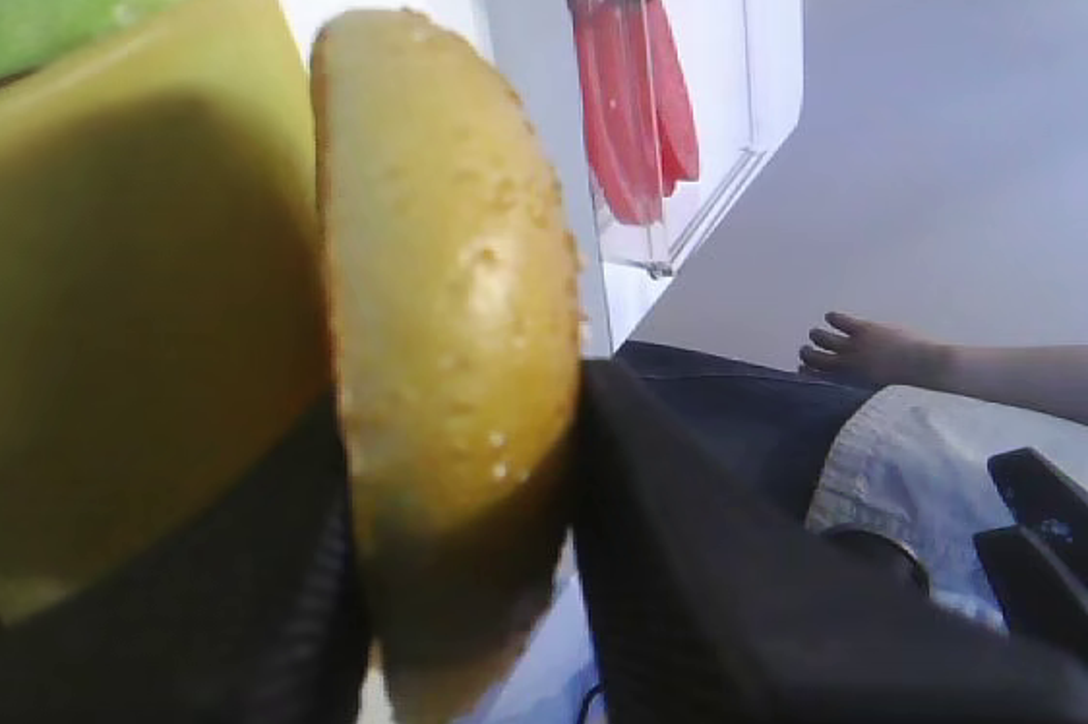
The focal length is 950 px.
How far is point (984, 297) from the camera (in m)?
1.560
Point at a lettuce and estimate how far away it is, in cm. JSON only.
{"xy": [6, 0], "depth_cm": 13.7}
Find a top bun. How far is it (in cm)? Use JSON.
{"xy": [440, 330], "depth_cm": 8.9}
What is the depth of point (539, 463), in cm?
9.8
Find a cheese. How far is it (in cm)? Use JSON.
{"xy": [64, 271], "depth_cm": 12.0}
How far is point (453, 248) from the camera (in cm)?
9.0
